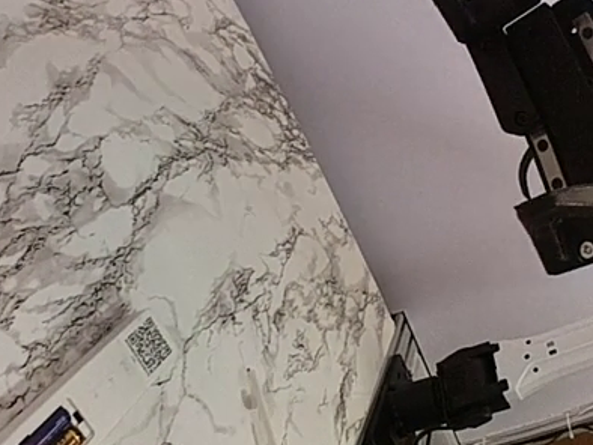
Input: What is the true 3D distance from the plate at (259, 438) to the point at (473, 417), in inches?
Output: 10.9
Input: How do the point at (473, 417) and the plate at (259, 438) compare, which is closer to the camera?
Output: plate at (259, 438)
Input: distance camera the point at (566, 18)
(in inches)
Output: 8.0
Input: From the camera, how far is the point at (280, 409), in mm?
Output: 403
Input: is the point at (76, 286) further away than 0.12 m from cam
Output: Yes.
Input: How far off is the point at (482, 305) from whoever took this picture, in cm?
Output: 74.0
